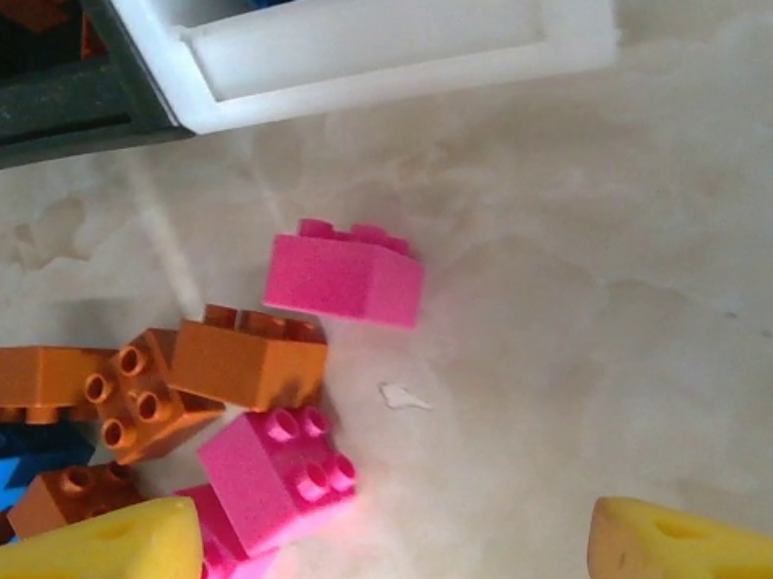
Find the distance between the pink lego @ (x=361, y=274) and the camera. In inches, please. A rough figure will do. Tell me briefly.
Along the camera's viewing axis, the pink lego @ (x=361, y=274) is 6 in out.
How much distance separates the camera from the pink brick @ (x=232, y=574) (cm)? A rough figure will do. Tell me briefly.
The z-distance from the camera to the pink brick @ (x=232, y=574) is 18 cm.
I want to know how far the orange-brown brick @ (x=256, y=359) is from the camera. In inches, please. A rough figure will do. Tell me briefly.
The orange-brown brick @ (x=256, y=359) lies at roughly 7 in from the camera.
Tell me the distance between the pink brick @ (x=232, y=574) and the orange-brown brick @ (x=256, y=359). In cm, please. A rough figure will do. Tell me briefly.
As the crow flies, the pink brick @ (x=232, y=574) to the orange-brown brick @ (x=256, y=359) is 6 cm.
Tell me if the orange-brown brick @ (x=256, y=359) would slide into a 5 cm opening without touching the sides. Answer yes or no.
yes
